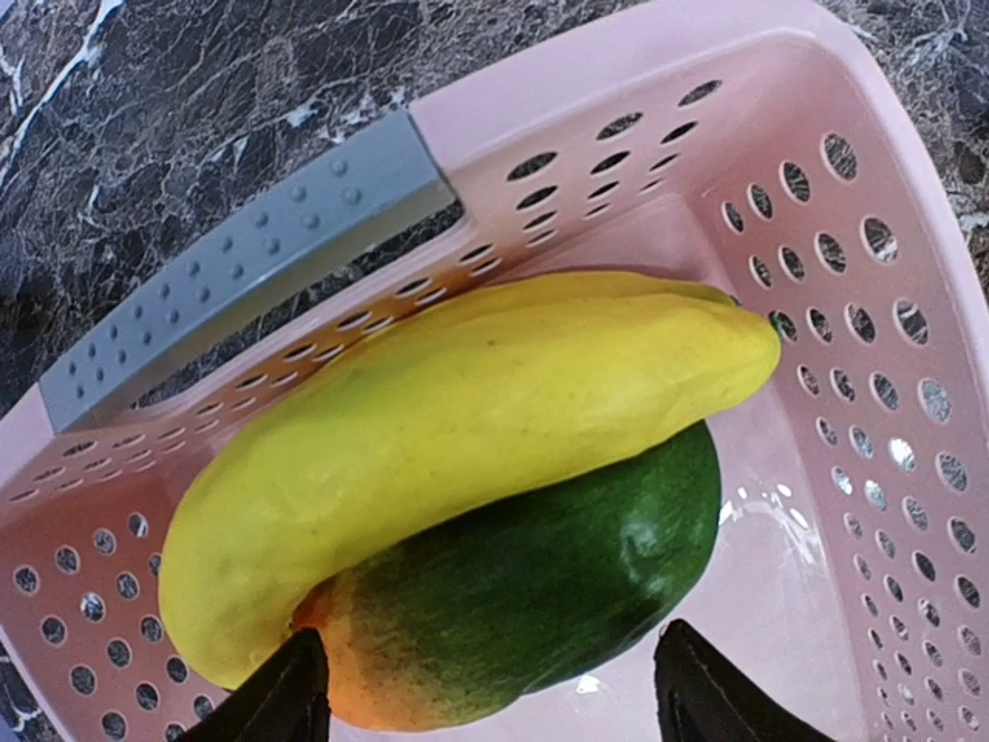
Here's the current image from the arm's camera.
Which thirds line could the pink basket at column 722, row 142 reach without crossing the centre of the frame: right or left?
A) left B) right
B
Imagine arms parked at each side of the frame. Which arm, left or right, would need to stretch less to reach the pink basket at column 722, row 142?
A) left B) right
B
